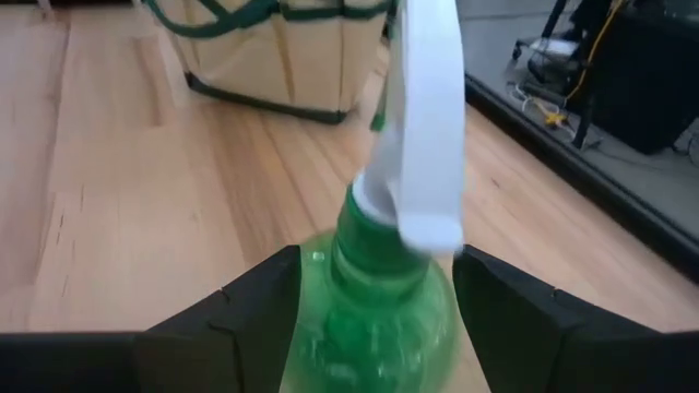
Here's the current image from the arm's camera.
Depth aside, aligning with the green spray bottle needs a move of 1 mm to the left and 35 mm down.
